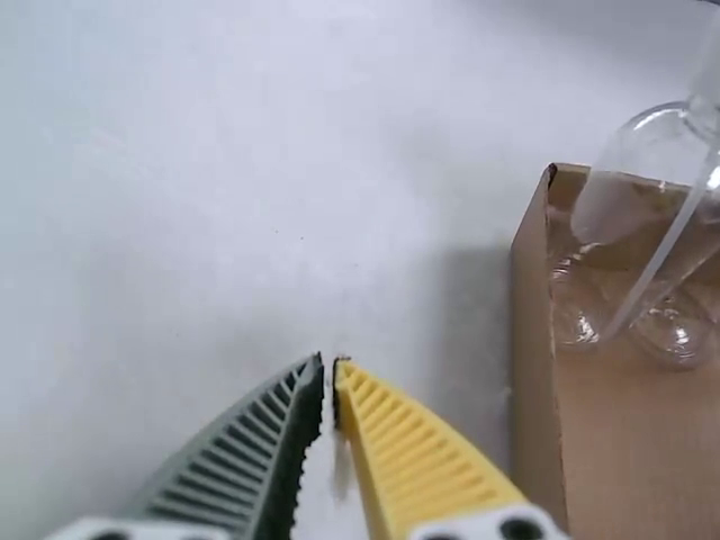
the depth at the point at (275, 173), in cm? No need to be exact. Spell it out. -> Twenty-one centimetres
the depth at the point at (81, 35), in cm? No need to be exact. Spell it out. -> Twenty-three centimetres
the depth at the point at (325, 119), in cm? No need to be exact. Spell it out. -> Twenty-two centimetres
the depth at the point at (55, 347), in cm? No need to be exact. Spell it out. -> Seventeen centimetres
